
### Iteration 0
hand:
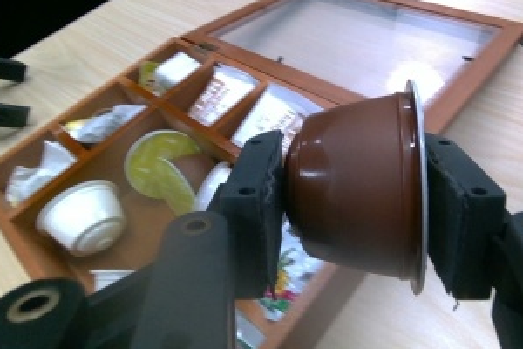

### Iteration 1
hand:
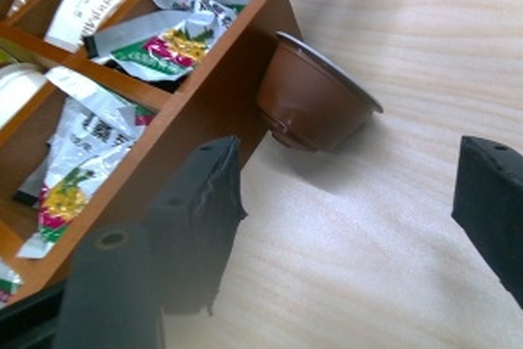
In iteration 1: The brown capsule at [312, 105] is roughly 4.2 centimeters across.
